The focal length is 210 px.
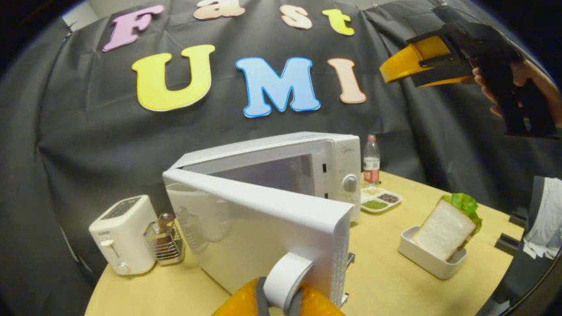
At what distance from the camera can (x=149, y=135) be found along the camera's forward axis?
2.155ft

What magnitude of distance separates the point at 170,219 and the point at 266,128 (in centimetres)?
56.2

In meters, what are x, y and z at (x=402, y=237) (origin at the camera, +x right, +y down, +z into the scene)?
(0.269, 0.183, 0.362)

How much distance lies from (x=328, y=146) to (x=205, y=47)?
2.349 feet

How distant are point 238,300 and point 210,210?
4.80 inches

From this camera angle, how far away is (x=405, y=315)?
0.192 meters

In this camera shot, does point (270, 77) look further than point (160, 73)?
Yes

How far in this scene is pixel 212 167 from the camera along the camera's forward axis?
15.87 inches

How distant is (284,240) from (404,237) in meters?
0.374

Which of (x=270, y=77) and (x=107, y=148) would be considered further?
(x=270, y=77)

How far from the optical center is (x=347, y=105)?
3.231ft

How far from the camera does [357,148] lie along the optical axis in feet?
1.614

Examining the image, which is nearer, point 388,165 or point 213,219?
point 213,219

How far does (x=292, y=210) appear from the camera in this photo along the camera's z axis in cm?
12.2

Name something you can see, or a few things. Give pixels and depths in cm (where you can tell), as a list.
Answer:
- toaster (123,234): 34.5 cm
- small white tray (426,261): 28.9 cm
- wire holder (164,242)

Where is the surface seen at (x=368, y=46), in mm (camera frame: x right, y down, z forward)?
(551, -839, 1053)

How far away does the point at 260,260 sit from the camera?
158 mm

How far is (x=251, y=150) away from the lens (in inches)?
16.99
